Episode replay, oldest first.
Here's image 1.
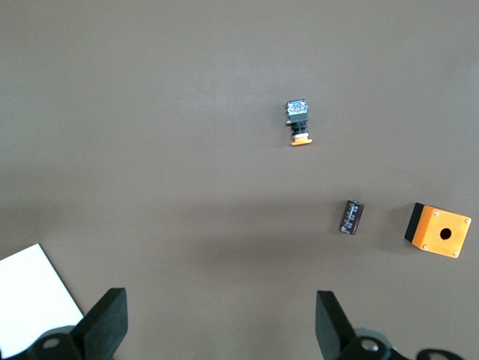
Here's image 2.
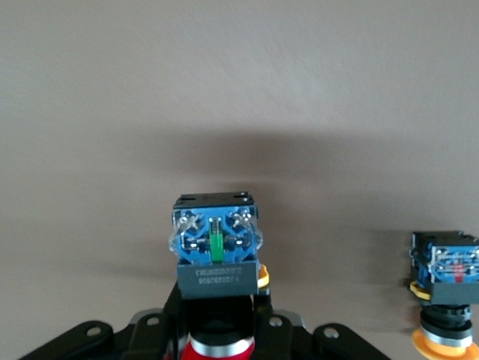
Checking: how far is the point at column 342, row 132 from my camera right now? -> 8.1 inches
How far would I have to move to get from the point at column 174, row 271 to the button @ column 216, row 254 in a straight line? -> 4.6 inches
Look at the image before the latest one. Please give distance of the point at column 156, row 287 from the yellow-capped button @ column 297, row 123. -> 17.0 inches
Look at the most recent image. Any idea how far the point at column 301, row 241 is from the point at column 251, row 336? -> 3.7 inches
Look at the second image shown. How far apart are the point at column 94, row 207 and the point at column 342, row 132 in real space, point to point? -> 7.0 inches
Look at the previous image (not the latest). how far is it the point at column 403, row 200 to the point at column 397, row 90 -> 8.3 inches
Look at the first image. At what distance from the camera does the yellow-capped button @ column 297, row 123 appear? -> 23.0 inches
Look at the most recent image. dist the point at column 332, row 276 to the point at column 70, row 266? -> 7.5 inches
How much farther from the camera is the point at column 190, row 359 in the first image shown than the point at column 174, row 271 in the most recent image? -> 17.7 inches
